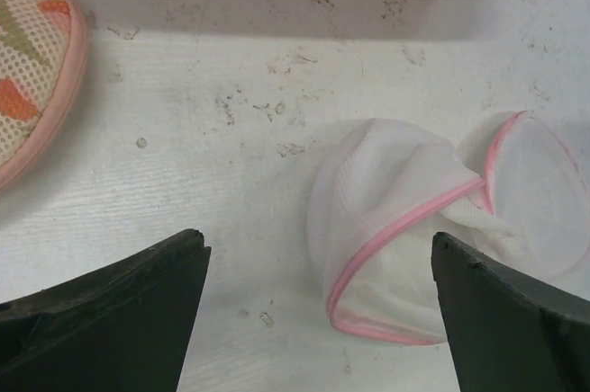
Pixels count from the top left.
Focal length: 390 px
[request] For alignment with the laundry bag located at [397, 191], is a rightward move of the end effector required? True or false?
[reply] True.
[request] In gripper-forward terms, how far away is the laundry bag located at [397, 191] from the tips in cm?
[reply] About 3.9 cm.
